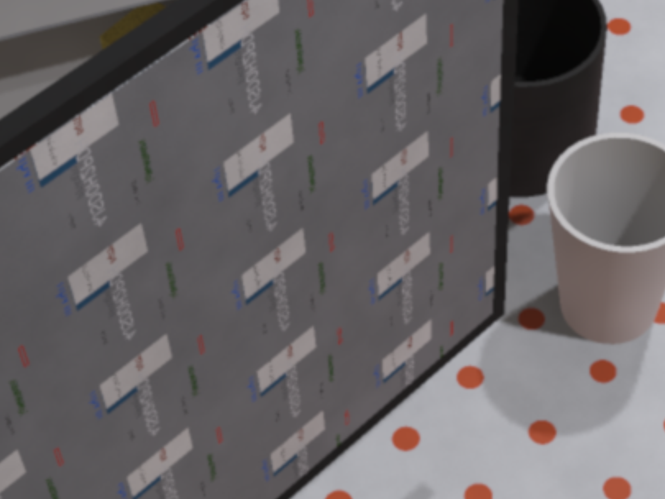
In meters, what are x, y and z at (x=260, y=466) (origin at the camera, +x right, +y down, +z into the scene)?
(-0.029, 0.089, 0.746)

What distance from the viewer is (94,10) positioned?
6.593ft

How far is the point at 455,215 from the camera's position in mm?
737

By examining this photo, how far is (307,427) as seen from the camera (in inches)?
29.76

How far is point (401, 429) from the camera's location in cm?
90.9

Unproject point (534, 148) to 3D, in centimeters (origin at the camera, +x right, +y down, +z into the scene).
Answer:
(10.7, -5.4, 95.6)

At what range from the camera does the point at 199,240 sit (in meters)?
0.609

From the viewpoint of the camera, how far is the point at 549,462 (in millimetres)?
893

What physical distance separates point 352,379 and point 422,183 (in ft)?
0.339

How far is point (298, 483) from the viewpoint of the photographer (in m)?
0.783

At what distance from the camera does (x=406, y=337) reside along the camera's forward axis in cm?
77.3

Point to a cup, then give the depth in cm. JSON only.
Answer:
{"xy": [618, 210], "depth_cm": 92.6}
